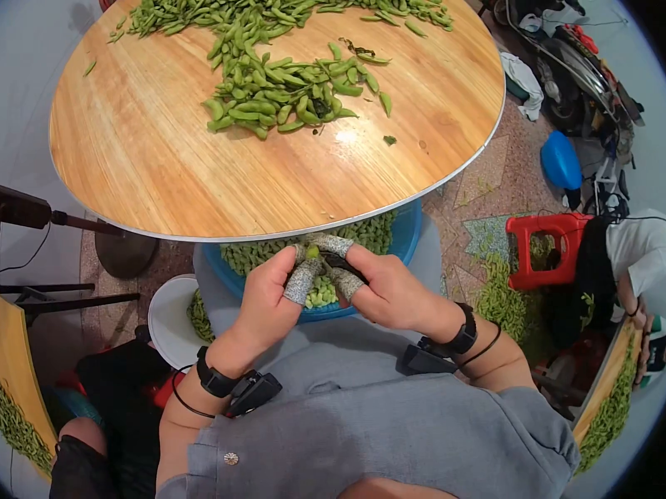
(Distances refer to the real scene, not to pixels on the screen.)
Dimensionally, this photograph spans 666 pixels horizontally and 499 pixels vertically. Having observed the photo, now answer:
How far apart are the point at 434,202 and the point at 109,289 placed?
5.538ft

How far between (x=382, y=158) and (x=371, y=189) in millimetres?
47

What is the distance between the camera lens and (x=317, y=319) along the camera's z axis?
0.43m

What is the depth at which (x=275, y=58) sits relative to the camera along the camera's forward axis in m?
0.30

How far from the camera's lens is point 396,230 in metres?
0.52

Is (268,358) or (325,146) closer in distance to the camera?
(325,146)

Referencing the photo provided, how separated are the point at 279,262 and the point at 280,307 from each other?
0.144 ft

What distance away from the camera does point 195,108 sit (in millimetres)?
284

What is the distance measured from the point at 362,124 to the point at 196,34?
357 mm

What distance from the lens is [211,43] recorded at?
0.29 metres

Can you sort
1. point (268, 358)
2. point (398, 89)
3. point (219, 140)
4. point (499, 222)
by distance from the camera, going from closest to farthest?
1. point (219, 140)
2. point (398, 89)
3. point (268, 358)
4. point (499, 222)

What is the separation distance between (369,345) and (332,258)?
16.2cm

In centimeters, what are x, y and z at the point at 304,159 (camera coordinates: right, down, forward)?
(-3.4, -11.0, 29.7)

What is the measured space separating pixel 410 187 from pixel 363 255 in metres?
0.13

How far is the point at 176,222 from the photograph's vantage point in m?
0.27

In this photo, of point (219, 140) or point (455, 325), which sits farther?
point (219, 140)

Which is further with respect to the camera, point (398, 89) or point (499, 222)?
point (499, 222)

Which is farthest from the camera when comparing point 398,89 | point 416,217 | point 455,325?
point 416,217

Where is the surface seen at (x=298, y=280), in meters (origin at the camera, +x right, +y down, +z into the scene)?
(-0.034, 0.031, 0.251)

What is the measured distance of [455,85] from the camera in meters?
0.34

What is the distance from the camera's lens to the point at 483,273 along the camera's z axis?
1140 mm

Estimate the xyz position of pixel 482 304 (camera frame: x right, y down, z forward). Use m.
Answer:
(0.764, 0.286, 1.122)

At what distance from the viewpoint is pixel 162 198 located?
271 millimetres
